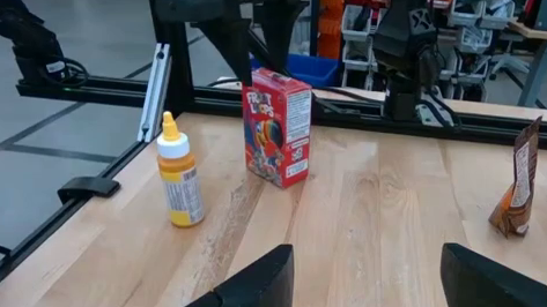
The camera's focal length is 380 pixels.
Input: left or right: the yellow bottle position relative to gripper in the image?
Output: left
Input: Quick one: is the gripper right or left of the brown pouch in the frame?
Output: left
Input: Which way should the gripper move sideways to get away from the red box near (278, 95), left or right?
Output: right
Input: From the yellow bottle, is the brown pouch down or up in the frame?
Output: down
